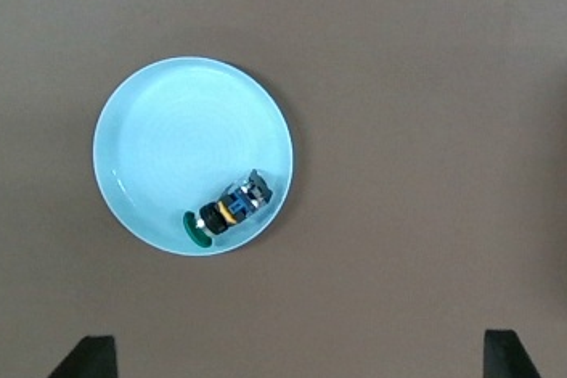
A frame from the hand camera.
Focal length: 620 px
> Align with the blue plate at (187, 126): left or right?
Confirmed: left.
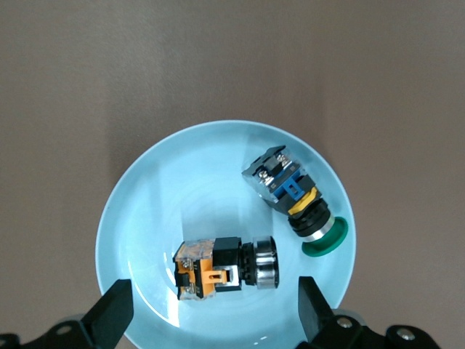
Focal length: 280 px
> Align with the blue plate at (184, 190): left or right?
Confirmed: left.
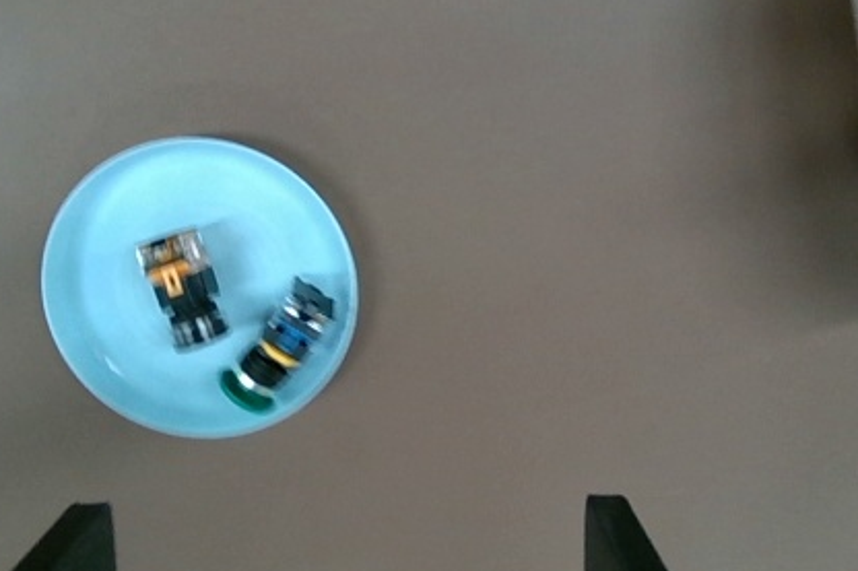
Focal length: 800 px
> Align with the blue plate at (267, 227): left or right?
Confirmed: left.
